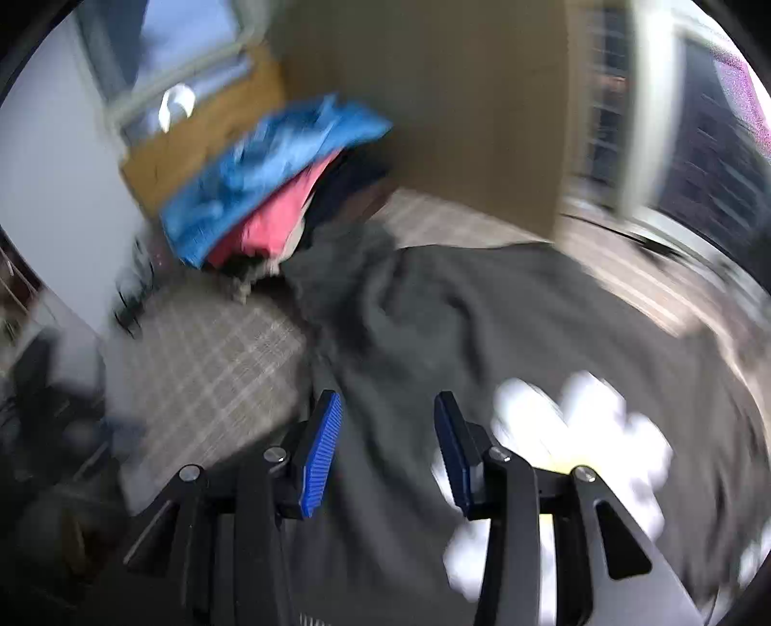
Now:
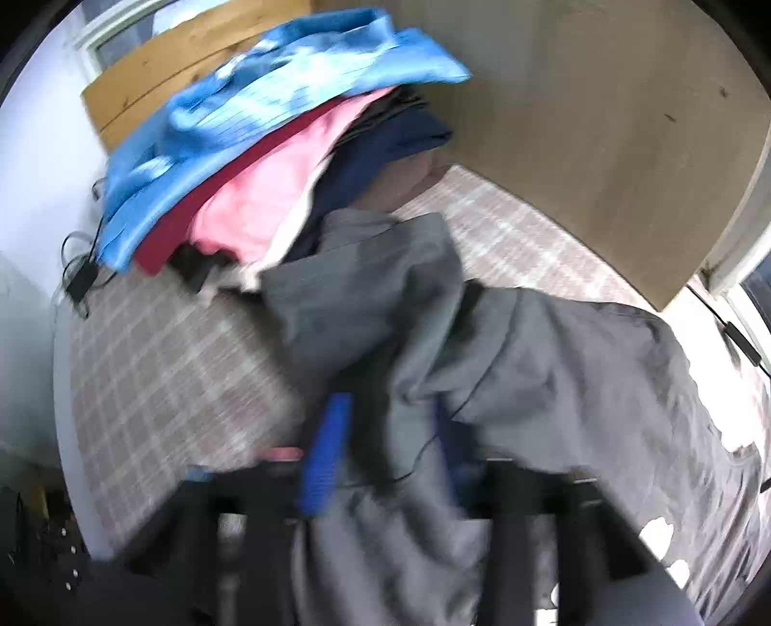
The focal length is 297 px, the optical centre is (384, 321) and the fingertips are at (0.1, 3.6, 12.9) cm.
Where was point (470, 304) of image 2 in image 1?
[402, 259]
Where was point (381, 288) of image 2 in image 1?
[347, 262]
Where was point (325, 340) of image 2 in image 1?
[320, 293]
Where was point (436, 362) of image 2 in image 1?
[388, 290]
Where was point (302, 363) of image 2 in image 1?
[309, 306]
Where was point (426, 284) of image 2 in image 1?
[375, 256]
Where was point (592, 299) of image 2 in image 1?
[496, 246]
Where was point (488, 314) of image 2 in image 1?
[413, 261]
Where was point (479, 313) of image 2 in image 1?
[408, 261]
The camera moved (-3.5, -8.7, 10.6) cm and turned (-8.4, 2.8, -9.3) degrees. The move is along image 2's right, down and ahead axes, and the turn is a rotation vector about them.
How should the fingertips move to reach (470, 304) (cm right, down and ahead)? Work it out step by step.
In image 1: (402, 259)
Lens distortion: small
Without the rotation = (402, 259) rotated by (8.4, -2.8, 9.3) degrees = (402, 215)
Disparity in y = 215 - 304 = -89 px
Pixels from centre = 215 - 321 = -106 px
Depth = (focal length * move down - pixels from centre * move ahead) / disparity = (297 * (-8.7) - (-106) * 10.6) / (-89) = (-2583.9 - (-1123.6)) / (-89) = -1460.3 / (-89) = 16.4 cm
Right of the camera: about 4.9 cm
Down from the camera: about -1.0 cm
From the fingertips = (right, down, depth) - fingertips = (4.9, -1.0, 16.4) - (0.1, 3.6, 12.9) = (4.8, -4.6, 3.5) cm
Is that point where the fingertips would close? no
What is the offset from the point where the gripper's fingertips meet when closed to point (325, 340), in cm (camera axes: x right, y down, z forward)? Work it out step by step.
In image 1: (320, 293)
Lens distortion: small
Without the rotation = (320, 293) rotated by (8.4, -2.8, 9.3) degrees = (312, 236)
Disparity in y = 236 - 340 = -104 px
Pixels from centre = 236 - 321 = -85 px
Depth = (focal length * move down - pixels from centre * move ahead) / disparity = (297 * (-8.7) - (-85) * 10.6) / (-104) = (-2583.9 - (-901)) / (-104) = -1682.9 / (-104) = 16.2 cm
Right of the camera = (x - centre x) * depth / focal length = (325 - 384) * 16.2 / 297 = -3.2 cm
Down from the camera = (y - centre y) * depth / focal length = (340 - 321) * 16.2 / 297 = 1.0 cm
From the fingertips = (right, down, depth) - fingertips = (-3.2, 1.0, 16.2) - (0.1, 3.6, 12.9) = (-3.3, -2.6, 3.3) cm
Is that point where the fingertips would close? no
